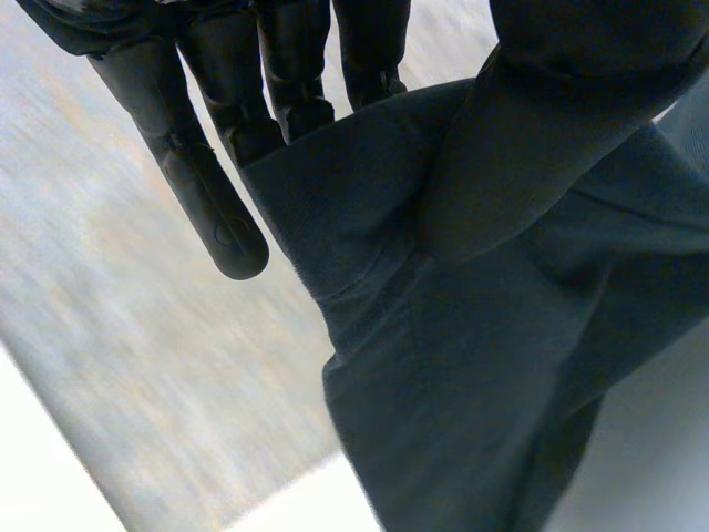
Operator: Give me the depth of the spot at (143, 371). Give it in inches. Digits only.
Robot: 22.6
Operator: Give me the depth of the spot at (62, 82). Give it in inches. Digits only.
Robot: 22.4
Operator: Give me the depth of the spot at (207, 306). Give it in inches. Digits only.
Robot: 23.0
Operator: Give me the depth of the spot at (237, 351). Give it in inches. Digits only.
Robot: 23.2
